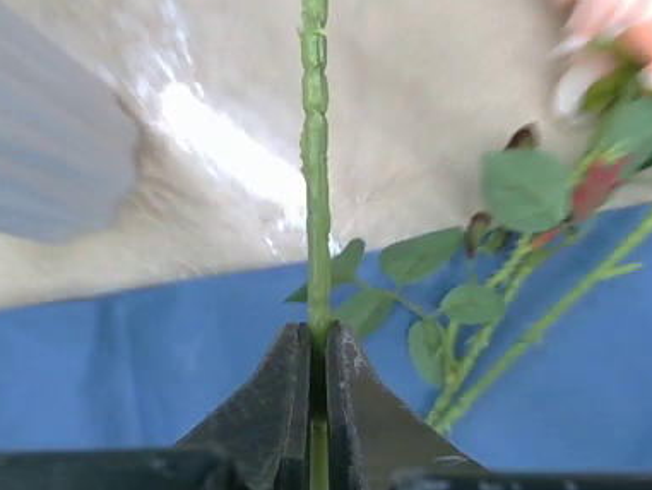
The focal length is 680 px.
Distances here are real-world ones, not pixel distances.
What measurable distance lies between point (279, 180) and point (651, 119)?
0.158 meters

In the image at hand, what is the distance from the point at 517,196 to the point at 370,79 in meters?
0.092

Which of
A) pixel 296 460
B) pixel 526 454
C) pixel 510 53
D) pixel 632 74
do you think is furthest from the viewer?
pixel 510 53

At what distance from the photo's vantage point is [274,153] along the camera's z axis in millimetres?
315

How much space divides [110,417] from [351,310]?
122 mm

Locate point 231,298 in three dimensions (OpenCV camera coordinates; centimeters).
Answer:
(-4.3, 2.5, 30.7)

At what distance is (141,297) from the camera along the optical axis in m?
0.310

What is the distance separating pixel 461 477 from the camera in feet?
0.109

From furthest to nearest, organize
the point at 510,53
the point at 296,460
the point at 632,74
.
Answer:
the point at 510,53 > the point at 632,74 > the point at 296,460

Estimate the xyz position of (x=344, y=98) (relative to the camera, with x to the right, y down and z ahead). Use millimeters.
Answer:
(9, -68, 315)

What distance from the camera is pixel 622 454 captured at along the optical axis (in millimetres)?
286

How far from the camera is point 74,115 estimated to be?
25.6 cm

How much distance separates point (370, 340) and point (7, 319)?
16.7 cm

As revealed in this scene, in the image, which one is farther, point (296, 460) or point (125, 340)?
point (125, 340)

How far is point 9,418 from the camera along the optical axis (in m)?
0.305

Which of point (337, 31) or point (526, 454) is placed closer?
point (526, 454)

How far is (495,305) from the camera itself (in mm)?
276

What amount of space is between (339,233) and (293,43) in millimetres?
93

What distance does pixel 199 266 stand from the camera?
0.313 metres

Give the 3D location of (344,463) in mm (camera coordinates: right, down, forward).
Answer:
(2, 24, 75)

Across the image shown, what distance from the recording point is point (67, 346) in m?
0.308

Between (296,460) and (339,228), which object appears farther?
(339,228)

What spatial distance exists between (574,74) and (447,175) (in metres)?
0.068
